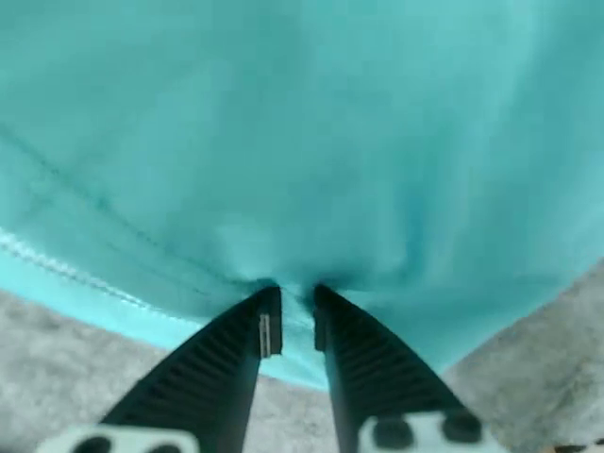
The distance between the lens and the surface at (193, 162) is 10.2 cm.
In this image, the depth of the surface at (91, 331) is roughly 11.8 cm.
The surface at (225, 141) appears at a camera distance of 10.0 cm.
